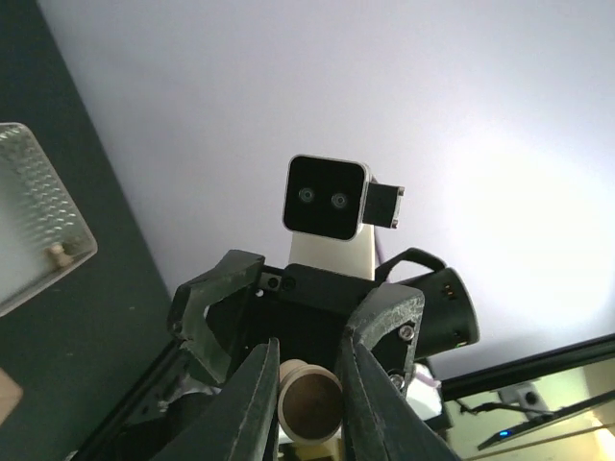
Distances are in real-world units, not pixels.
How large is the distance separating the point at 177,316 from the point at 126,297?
526 millimetres

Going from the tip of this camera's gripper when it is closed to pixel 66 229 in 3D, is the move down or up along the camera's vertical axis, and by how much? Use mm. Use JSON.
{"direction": "up", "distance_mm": 38}

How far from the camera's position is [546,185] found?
2.222ft

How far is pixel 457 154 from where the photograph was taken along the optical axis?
2.207 ft

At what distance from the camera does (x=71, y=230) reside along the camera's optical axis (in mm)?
473

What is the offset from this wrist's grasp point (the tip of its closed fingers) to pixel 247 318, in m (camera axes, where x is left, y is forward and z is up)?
(0.031, 0.089, -0.009)

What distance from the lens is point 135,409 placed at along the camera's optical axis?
510mm

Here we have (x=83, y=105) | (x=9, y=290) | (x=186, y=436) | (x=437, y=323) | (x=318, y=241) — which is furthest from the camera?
(x=83, y=105)

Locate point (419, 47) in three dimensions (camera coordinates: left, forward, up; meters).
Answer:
(-0.187, 0.631, 0.314)

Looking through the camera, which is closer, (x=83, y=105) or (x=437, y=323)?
(x=437, y=323)

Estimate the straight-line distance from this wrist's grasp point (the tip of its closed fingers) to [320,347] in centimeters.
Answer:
9.0

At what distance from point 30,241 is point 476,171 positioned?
0.687 meters

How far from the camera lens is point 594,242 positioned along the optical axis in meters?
0.701

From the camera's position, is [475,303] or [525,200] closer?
[525,200]

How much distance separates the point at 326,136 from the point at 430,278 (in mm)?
467

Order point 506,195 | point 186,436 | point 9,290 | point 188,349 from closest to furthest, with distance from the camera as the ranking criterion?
point 186,436 → point 188,349 → point 9,290 → point 506,195

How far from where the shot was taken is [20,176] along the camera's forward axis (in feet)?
1.477

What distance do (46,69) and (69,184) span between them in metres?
0.193

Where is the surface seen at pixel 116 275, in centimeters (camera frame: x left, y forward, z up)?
(29.5, 57.4, -6.5)

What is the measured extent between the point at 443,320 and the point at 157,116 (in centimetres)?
63.8

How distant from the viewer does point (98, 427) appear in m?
0.452

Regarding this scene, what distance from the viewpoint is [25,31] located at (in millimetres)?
557

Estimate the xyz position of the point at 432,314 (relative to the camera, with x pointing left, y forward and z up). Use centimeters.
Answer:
(-8.1, 24.7, -5.4)

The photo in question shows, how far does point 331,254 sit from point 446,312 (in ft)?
0.304

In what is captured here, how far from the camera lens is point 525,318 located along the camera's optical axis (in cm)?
75.4

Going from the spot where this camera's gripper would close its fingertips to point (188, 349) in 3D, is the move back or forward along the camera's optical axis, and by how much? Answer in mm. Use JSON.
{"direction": "forward", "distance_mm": 31}

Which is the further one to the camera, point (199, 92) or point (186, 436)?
point (199, 92)
